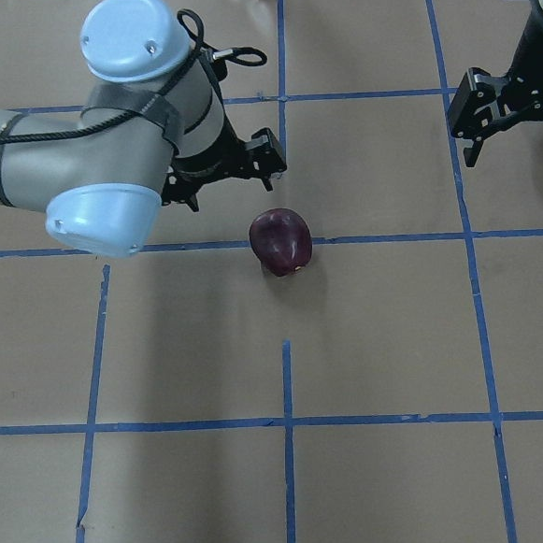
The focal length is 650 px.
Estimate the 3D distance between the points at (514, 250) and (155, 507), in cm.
55.3
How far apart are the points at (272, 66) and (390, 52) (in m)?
0.182
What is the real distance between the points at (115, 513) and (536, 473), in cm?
48.6
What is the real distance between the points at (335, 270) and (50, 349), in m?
0.384
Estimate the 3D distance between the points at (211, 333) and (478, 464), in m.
0.354
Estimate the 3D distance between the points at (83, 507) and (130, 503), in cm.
5.4
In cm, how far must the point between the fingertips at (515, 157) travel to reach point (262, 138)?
25.1
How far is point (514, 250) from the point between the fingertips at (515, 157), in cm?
26.6
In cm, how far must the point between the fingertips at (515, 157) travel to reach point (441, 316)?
26.8
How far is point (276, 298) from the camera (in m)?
0.851
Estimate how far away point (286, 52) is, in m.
1.019
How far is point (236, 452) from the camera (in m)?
0.773
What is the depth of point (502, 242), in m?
0.867
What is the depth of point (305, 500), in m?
0.746
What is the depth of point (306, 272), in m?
0.865
